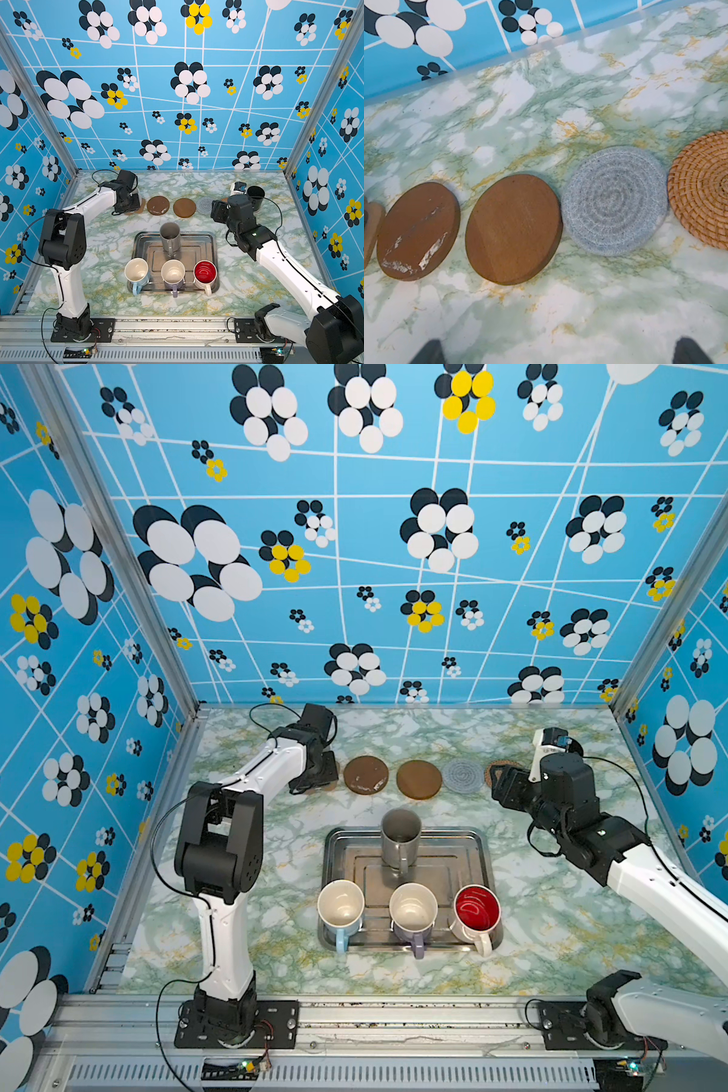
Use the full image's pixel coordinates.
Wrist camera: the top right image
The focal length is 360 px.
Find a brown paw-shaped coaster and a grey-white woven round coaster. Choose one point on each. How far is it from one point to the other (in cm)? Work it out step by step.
Brown paw-shaped coaster: pixel (372, 224), depth: about 45.6 cm
Grey-white woven round coaster: pixel (615, 201), depth: about 34.4 cm
Difference in the image plane: about 29.3 cm
Depth difference = 45.6 - 34.4 = 11.2 cm
Distance = sqrt(difference in the image plane^2 + depth difference^2) = sqrt(29.3^2 + 11.2^2) = 31.4 cm
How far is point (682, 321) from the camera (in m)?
0.281
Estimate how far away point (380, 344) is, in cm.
37.4
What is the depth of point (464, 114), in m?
0.501
